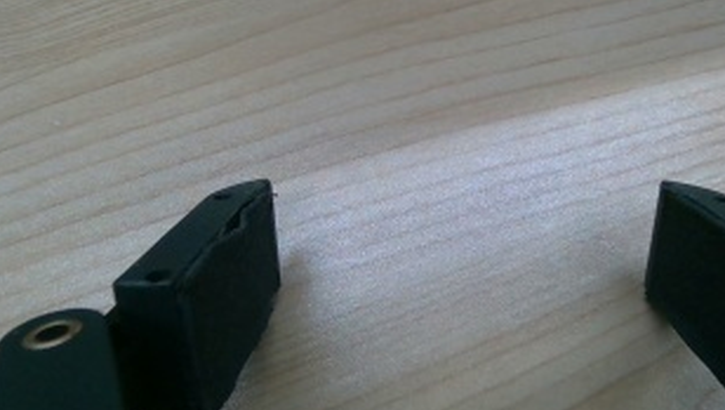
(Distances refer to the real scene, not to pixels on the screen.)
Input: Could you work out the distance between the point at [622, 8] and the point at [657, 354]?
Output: About 9.4 centimeters.
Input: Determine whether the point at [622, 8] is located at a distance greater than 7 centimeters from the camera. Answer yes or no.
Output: yes
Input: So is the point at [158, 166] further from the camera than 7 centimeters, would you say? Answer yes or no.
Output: yes
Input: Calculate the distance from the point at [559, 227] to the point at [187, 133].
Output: About 8.9 centimeters, straight-line.
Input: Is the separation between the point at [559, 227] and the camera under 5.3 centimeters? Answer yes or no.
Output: no
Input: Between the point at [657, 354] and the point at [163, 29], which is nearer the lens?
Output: The point at [657, 354].
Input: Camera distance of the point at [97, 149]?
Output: Approximately 12.6 centimeters.
